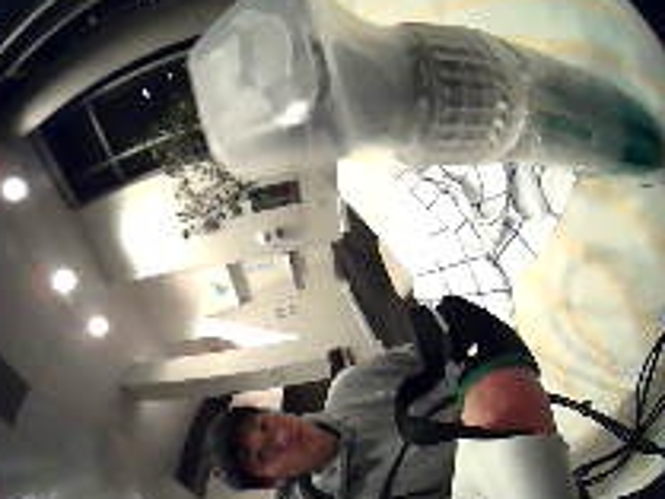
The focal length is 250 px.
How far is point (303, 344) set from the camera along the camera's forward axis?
145.45 inches

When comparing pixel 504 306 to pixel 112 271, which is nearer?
pixel 504 306

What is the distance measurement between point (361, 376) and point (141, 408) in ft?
15.907

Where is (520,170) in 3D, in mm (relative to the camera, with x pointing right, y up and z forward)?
(215, 94, 239)

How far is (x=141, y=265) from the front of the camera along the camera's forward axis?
11.009ft

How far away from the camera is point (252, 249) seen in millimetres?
3763

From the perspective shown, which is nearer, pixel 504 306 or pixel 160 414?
pixel 504 306

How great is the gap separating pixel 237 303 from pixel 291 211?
2.059 m

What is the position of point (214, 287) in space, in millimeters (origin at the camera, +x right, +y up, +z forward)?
(-2163, -685, 4192)

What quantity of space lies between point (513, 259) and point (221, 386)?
4.095m

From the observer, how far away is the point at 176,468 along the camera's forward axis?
2.953 m

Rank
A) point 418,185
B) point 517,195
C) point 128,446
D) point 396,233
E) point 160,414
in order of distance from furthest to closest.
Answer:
point 160,414 > point 128,446 > point 396,233 > point 418,185 > point 517,195

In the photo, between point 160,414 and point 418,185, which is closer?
point 418,185

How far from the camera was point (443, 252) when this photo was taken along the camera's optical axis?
372 mm

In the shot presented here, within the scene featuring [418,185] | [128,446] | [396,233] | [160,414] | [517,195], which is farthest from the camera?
[160,414]

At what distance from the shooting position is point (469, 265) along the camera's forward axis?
33.3cm

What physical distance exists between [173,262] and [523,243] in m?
4.265

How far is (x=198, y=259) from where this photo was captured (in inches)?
140.80

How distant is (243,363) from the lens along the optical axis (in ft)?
10.968

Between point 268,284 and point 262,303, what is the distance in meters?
0.398

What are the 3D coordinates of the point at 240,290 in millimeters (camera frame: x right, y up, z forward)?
(-1704, -757, 4328)

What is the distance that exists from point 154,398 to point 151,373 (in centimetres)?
50.3

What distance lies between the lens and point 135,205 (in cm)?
304.5
